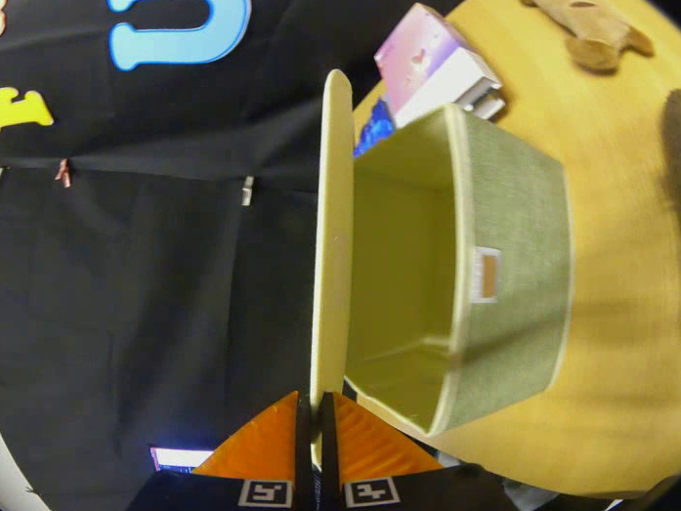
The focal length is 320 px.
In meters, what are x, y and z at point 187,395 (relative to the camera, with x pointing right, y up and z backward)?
(-0.450, -0.477, -0.789)

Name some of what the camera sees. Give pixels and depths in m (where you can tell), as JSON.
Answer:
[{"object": "green fabric box", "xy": [514, 271], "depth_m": 0.222}, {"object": "wooden table", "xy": [622, 387]}]

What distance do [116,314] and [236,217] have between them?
0.53 metres

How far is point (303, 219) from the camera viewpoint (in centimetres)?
109.2

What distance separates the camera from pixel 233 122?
0.82 meters

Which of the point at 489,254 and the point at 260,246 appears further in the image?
the point at 260,246

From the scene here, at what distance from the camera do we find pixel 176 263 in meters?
0.89

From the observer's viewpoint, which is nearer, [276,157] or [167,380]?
[167,380]

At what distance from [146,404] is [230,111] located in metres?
1.01

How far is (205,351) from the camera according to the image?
849 millimetres

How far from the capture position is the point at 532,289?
0.24 meters

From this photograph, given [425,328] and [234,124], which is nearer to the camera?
[425,328]

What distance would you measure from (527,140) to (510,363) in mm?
306

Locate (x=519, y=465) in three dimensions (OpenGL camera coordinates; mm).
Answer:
(234, -297, -268)

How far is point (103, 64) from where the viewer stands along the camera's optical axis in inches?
17.70

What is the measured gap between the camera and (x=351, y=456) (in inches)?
3.34

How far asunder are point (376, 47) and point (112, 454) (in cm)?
150.0

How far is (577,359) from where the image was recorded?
0.824 ft
